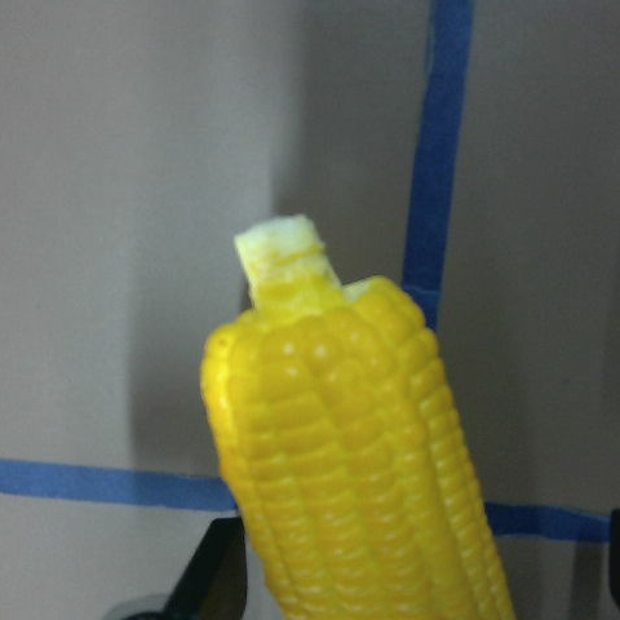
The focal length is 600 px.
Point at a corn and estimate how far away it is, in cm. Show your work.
Position in the image: (349, 470)
Edges: (221, 469), (452, 401)
Size in pixels = sqrt((452 - 221)**2 + (469 - 401)**2) = 241 px
Physical size ~ 5.0 cm
Depth = focal length * physical size / size in pixels = 600 * 5.0 / 241 = 12.4 cm
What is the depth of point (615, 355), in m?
0.168
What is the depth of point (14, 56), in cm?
14.8
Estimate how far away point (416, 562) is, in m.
0.122
